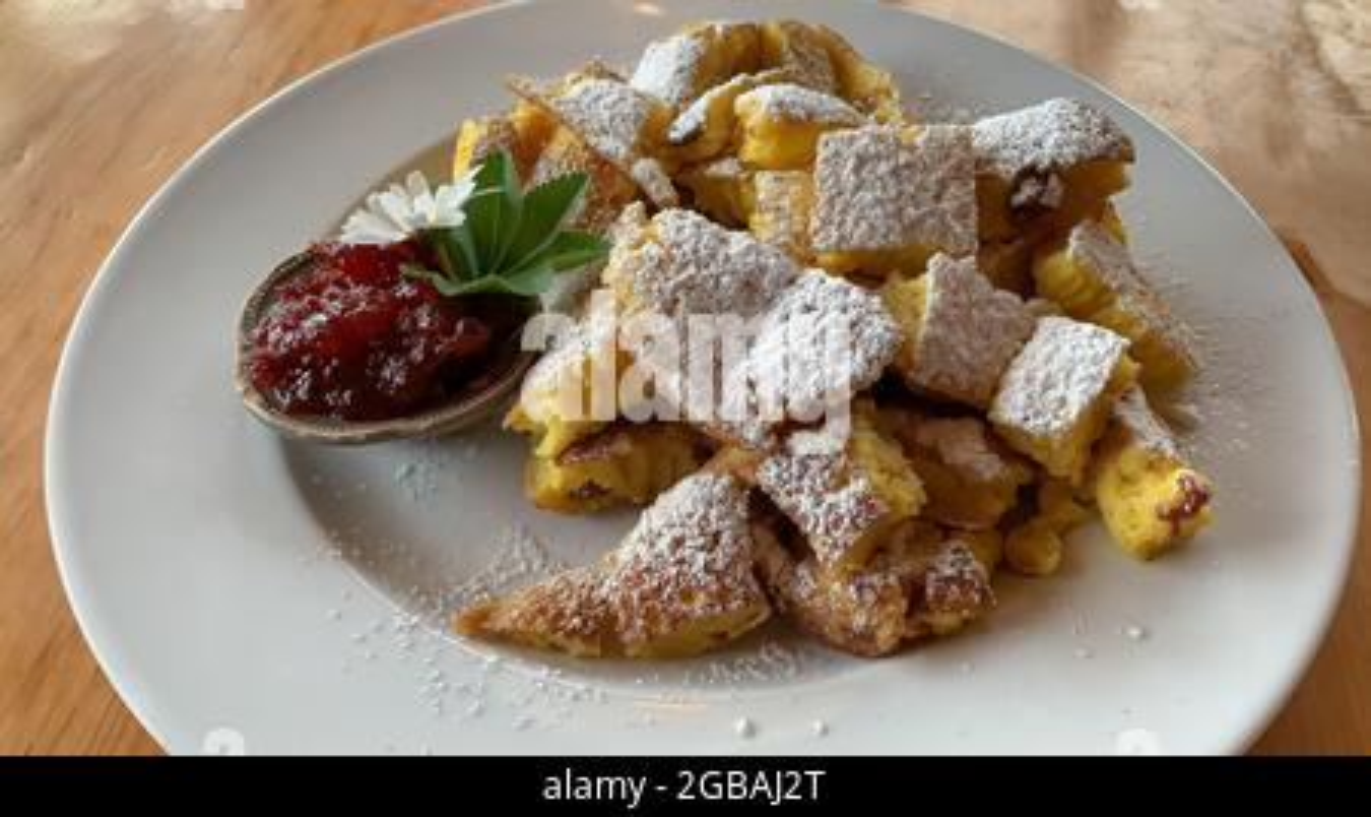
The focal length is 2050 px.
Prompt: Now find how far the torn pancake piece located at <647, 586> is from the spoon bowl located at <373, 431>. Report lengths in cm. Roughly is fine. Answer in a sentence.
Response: Measured point to point, the spoon bowl located at <373, 431> and the torn pancake piece located at <647, 586> are 7 cm apart.

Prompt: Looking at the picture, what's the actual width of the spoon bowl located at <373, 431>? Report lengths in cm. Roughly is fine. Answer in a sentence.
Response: Edge to edge, the spoon bowl located at <373, 431> spans 6 cm.

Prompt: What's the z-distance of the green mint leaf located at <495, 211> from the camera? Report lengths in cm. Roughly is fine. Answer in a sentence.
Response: The distance between the lens and the green mint leaf located at <495, 211> is 45 cm.

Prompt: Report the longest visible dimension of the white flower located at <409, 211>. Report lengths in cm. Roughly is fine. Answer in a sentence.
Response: Physically, the white flower located at <409, 211> is about 3 cm in length.

